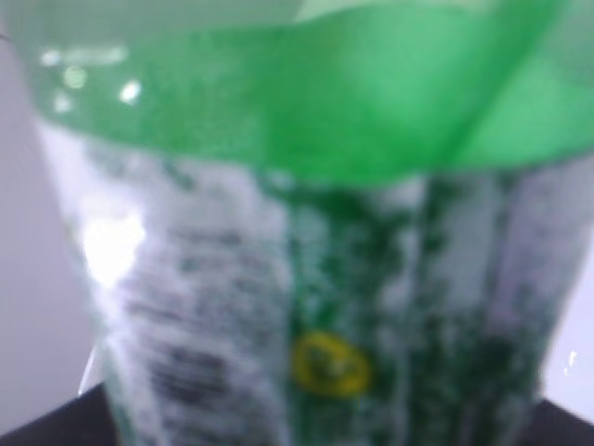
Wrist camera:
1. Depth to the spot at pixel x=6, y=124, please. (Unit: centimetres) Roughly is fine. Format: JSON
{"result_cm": 37}
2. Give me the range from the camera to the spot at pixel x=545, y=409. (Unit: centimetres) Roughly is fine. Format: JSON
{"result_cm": 7}
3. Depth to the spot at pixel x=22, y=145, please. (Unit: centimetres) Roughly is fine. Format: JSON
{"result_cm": 38}
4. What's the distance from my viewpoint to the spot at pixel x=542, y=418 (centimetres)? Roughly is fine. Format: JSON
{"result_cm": 7}
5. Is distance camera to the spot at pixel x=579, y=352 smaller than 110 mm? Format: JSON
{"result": false}
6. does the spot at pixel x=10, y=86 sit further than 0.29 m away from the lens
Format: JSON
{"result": true}
